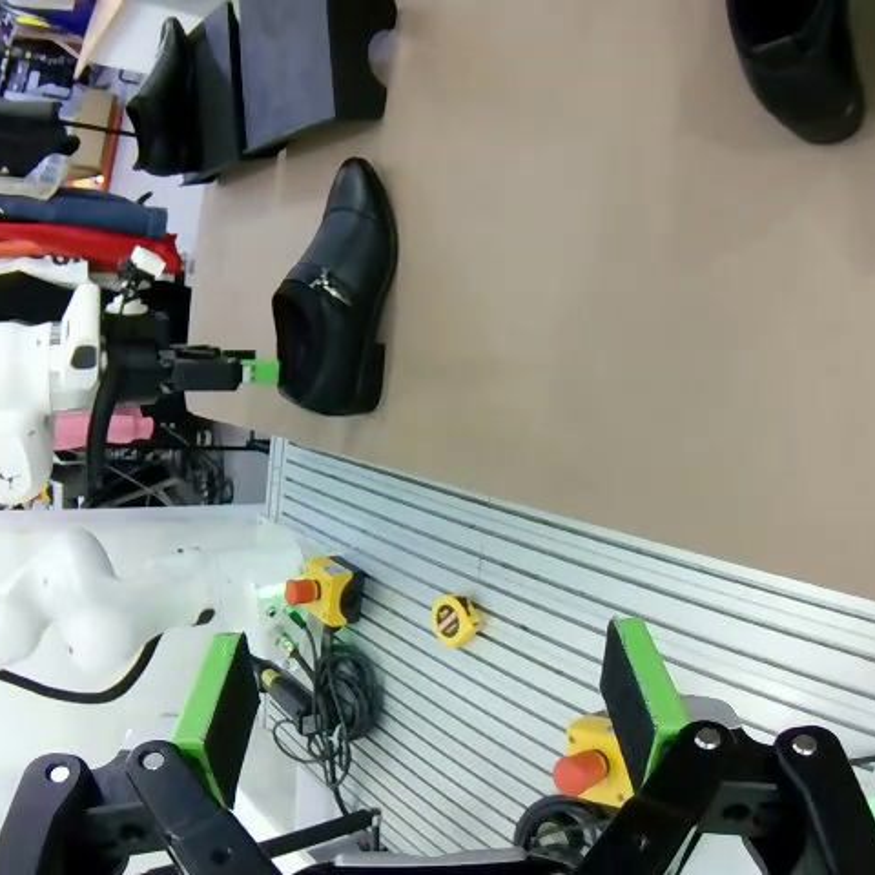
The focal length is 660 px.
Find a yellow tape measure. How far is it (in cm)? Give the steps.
Location: (456, 615)
Endpoints: (457, 597), (457, 646)
Span in the image = 646 - 597 = 49 px
Physical span ≈ 5.8 cm
Depth = focal length · physical span / span in the image = 660 · 5.8 / 49 = 78.1 cm
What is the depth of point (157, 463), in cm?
355.0
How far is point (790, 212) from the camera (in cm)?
34.9
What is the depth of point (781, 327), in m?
0.360
